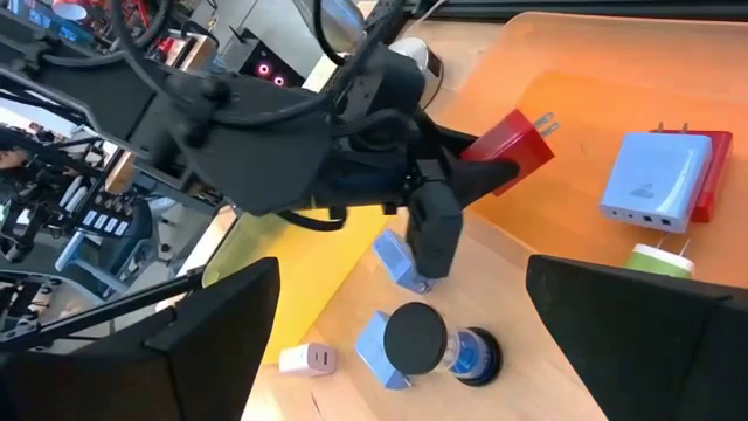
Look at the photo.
Prompt: In this wrist-cam shot, is the red charger block at (720, 138) on the left or the right side of the fingers? Tell me briefly.
Response: Confirmed: right.

Prompt: right of the claw: the red plug block at (512, 140)? Reply YES or NO.
Response: YES

Prompt: Along the line the hand is pointing, how far ahead of the fingertips does the red plug block at (512, 140) lie (cm)? A rough figure will do. Tell me briefly.
Response: The red plug block at (512, 140) is 18 centimetres ahead.

Prompt: Along the approach direction, how far is the red charger block at (720, 138) past the fingertips (cm)? A rough figure will do. Tell me briefly.
Response: I'd say 15 centimetres.

